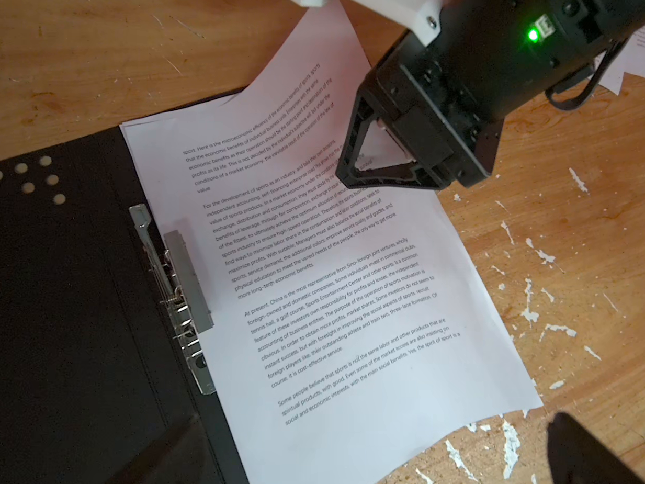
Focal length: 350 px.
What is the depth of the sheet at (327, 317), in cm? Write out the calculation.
Actual size ≈ 30.3 cm
Edges: (219, 105), (402, 463)
Size in the image = sqrt((402 - 219)^2 + (463 - 105)^2) = 402 px
Distance = focal length * actual size / size in the image = 350 * 30.3 / 402 = 26.4 cm
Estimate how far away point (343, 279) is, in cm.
28.3
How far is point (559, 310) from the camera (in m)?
0.32
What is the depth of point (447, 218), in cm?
31.6
